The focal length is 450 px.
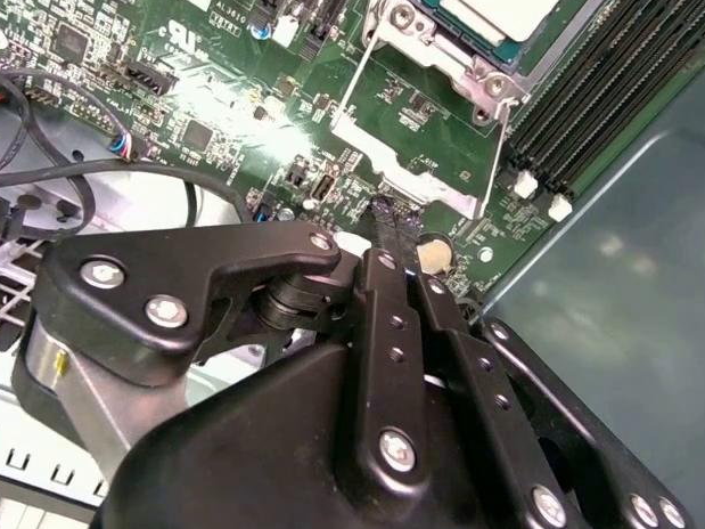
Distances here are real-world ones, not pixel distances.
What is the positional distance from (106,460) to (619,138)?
0.217 metres

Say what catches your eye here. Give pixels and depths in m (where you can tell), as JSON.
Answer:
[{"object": "thin wire lever", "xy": [357, 75]}, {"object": "cpu", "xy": [502, 10], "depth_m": 0.164}]

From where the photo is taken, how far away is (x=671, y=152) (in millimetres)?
179

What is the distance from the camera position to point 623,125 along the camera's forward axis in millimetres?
192

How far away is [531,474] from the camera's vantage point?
7.0cm

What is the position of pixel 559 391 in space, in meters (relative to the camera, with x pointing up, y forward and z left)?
(-0.030, 0.107, -0.049)

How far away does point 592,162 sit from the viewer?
20.1 cm

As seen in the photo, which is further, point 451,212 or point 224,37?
point 451,212

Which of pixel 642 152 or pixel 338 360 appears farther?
pixel 642 152

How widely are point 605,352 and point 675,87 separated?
0.113 meters

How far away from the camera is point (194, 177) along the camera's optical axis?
0.201 metres

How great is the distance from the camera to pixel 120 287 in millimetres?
70

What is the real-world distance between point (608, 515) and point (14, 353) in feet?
0.645

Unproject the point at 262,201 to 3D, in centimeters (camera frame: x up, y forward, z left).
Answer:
(3.0, 21.4, 4.3)

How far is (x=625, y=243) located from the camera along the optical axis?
0.178 metres

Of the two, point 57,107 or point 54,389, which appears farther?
point 57,107

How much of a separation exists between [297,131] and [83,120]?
9.4 cm

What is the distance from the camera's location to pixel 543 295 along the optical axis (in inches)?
8.07
